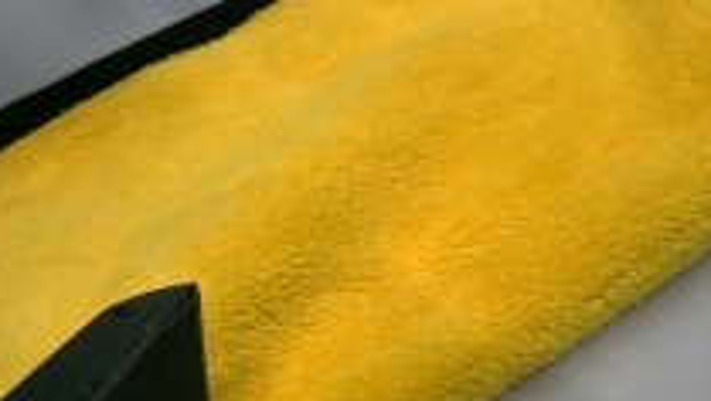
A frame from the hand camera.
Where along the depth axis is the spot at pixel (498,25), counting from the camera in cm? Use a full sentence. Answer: As far as I can tell, the spot at pixel (498,25) is 19.7 cm from the camera.
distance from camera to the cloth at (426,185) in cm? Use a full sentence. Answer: Along the camera's viewing axis, the cloth at (426,185) is 17.1 cm out.
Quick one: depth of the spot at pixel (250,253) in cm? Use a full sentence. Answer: The z-distance from the camera to the spot at pixel (250,253) is 16.1 cm.
